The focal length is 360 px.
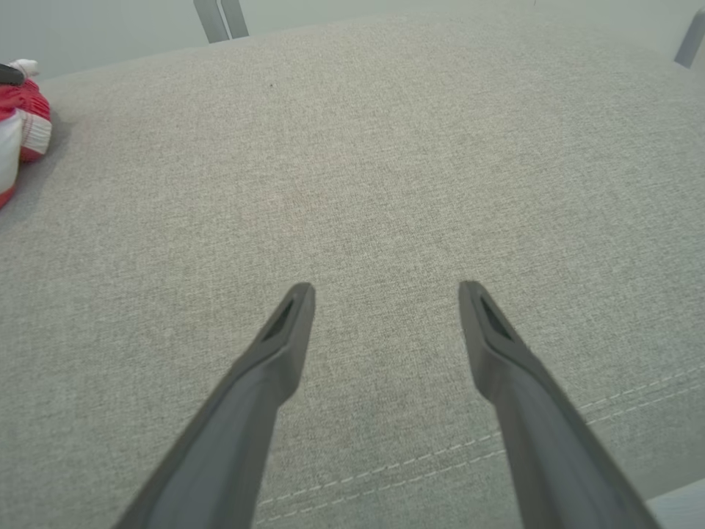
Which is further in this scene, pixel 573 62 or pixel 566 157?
pixel 573 62

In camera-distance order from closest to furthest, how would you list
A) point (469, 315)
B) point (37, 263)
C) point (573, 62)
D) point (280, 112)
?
point (469, 315) < point (37, 263) < point (280, 112) < point (573, 62)

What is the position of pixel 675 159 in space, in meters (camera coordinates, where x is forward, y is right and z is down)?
(0.205, 0.197, -0.065)

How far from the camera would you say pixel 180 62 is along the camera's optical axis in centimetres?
36.0

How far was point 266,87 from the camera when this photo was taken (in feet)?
0.963

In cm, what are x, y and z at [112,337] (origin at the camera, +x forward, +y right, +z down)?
(17.3, -11.2, 3.4)

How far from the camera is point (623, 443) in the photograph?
0.459 ft

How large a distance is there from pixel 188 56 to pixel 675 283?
0.445 meters

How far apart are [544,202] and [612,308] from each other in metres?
0.066

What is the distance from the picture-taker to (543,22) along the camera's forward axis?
35.5 centimetres

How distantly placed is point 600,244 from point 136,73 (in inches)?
16.58

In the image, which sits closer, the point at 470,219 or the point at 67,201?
the point at 470,219

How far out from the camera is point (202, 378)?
0.162m

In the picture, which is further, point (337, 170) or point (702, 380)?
point (337, 170)

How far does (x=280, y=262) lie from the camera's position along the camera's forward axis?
187 millimetres

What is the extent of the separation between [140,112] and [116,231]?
0.438 ft

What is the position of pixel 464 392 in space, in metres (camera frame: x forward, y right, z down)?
(0.149, 0.047, 0.054)

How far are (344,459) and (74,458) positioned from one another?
11.3 cm

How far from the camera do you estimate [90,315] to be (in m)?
0.180

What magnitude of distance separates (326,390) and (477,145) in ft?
0.563

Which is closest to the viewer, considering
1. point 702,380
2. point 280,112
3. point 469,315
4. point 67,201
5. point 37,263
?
point 469,315

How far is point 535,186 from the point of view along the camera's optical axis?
0.659 feet

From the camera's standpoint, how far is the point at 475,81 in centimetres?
27.4
